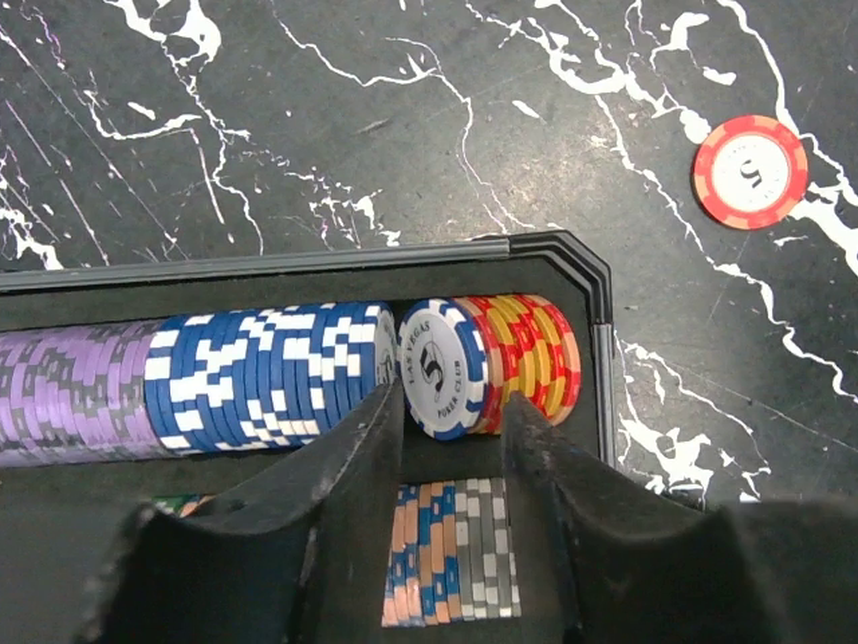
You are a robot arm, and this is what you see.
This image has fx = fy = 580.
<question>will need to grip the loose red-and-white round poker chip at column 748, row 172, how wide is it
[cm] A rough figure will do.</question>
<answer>4 cm.</answer>
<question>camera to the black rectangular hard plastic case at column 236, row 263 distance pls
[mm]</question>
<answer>161 mm.</answer>
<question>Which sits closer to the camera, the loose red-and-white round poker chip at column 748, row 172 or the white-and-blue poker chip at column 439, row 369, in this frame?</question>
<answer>The white-and-blue poker chip.</answer>
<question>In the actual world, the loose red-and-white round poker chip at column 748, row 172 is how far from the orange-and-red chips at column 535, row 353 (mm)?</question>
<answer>114 mm.</answer>
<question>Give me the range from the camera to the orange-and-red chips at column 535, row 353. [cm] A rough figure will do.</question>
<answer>15 cm.</answer>
